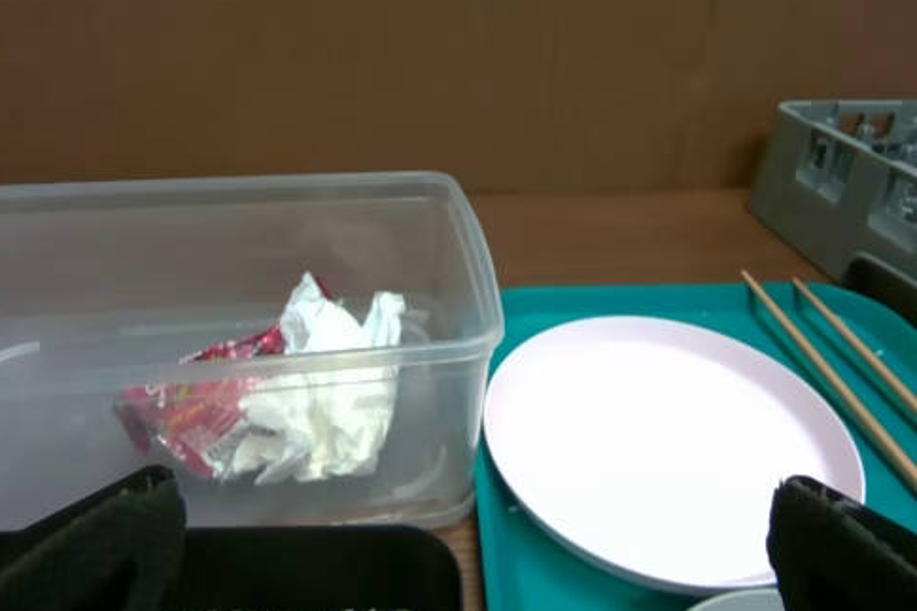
Q1. Give the lateral move that would center the gripper on the plate at (x=653, y=424).
(a) left: 9.5 cm
(b) right: 9.5 cm
A1. (b)

Q2. Given the gripper's current pointing direction, how far ahead of the fingertips is the plate at (x=653, y=424)?
(a) 19.6 cm
(b) 9.1 cm
(c) 6.1 cm
(d) 13.3 cm
A2. (a)

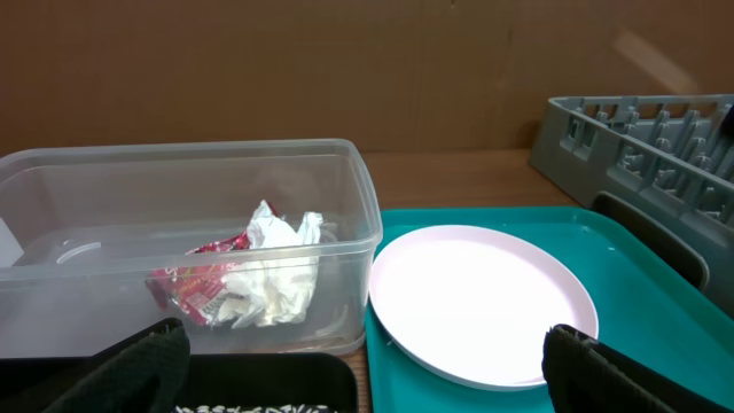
Q3. Give the lateral move that would center the gripper on the plate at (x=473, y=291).
(a) right: 9.5 cm
(b) left: 9.5 cm
A3. (a)

Q4. Given the gripper's current pointing direction, how far ahead of the fingertips is the plate?
(a) 39.2 cm
(b) 156.4 cm
(c) 19.6 cm
(d) 78.3 cm
A4. (c)

